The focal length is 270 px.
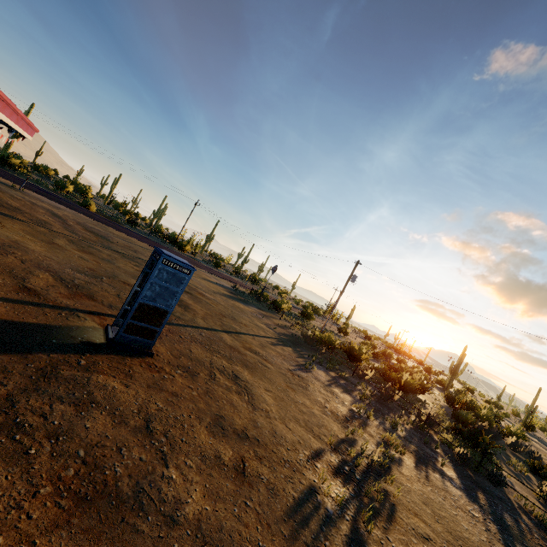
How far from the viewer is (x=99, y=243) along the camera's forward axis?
61.1ft

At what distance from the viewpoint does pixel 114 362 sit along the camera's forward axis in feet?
20.9

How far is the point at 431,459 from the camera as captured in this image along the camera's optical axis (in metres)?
11.2

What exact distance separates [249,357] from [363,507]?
22.0ft

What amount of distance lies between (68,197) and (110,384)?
120ft

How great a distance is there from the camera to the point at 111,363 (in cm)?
626

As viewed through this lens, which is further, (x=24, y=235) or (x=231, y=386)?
(x=24, y=235)

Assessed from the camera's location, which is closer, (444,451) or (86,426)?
(86,426)

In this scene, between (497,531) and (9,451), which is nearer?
(9,451)

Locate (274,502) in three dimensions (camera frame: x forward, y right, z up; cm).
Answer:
(485, 2, -407)

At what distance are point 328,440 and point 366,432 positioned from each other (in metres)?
2.99

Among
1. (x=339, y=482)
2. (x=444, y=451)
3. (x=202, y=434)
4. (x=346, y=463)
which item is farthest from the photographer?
(x=444, y=451)

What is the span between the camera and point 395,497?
7086mm

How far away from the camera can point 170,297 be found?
7.43 metres

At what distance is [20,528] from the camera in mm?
2781

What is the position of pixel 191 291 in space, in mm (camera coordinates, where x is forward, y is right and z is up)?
(18500, -5521, -1185)

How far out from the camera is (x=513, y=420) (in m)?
63.0

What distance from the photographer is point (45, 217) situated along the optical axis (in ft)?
57.9

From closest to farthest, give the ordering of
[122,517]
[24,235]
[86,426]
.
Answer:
1. [122,517]
2. [86,426]
3. [24,235]

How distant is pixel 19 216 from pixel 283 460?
17916 mm

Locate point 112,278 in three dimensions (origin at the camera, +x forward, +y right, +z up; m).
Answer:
(12.61, -7.43, -0.22)

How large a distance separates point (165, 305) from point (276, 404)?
4703mm

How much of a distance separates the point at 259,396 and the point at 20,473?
6.17 m
